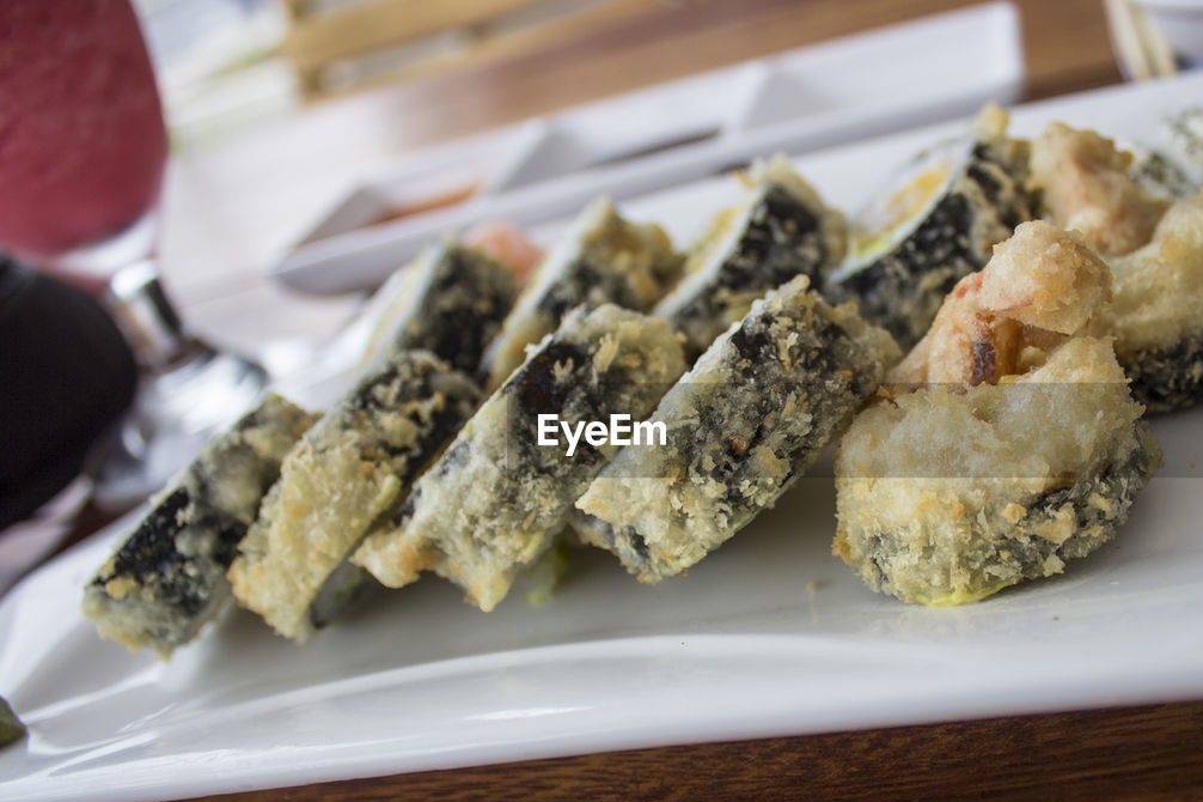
The fried seaweed roll @ (995, 437) is roughly 36 mm across.
Measured end to end, the fried seaweed roll @ (995, 437) is approximately 52 mm.
The camera is separated from the fried seaweed roll @ (995, 437) by 160 mm.
